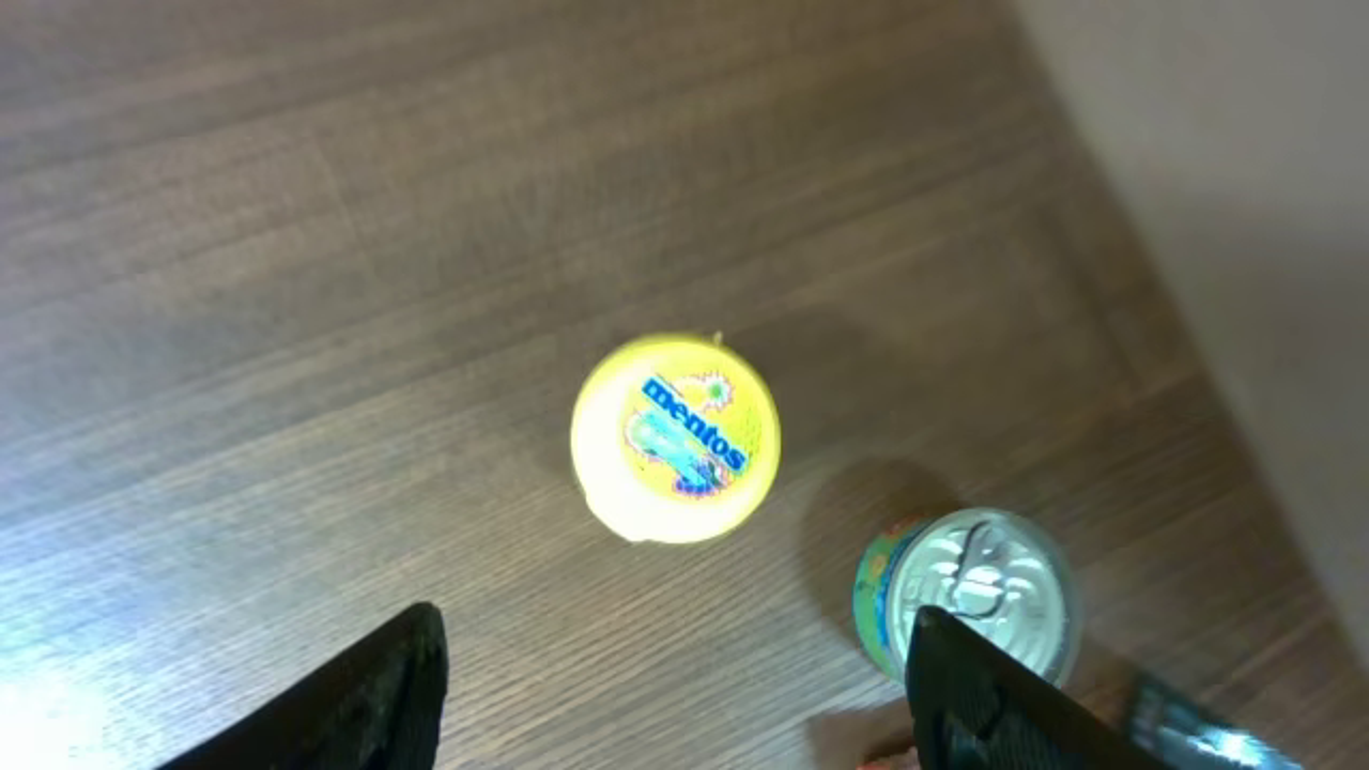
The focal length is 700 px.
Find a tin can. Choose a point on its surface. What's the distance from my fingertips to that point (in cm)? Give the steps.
Where the fingertips would meet: at (676, 637), depth ≈ 9.5 cm
Tin can: at (972, 563), depth ≈ 25.3 cm
Ahead = object depth - fingertip depth = 25.3 - 9.5 = 15.8 cm
Right of the fingertips ≈ 10.8 cm
Down from the fingertips ≈ 3.1 cm
Distance = sqrt(ahead^2 + right^2 + down^2) = sqrt(15.8^2 + 10.8^2 + 3.1^2) = 19.4 cm
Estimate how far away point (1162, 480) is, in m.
0.307
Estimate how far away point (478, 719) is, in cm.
24.8
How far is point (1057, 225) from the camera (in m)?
0.319
